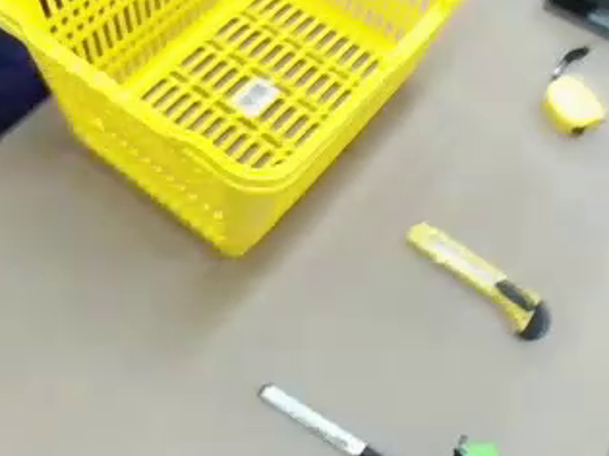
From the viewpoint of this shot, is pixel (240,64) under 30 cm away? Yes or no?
no
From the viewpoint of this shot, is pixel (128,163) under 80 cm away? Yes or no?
yes
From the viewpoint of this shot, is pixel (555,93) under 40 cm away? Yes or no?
no
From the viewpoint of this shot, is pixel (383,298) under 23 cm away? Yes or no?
no
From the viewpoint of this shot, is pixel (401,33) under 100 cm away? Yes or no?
yes
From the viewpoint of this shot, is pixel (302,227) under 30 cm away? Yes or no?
no
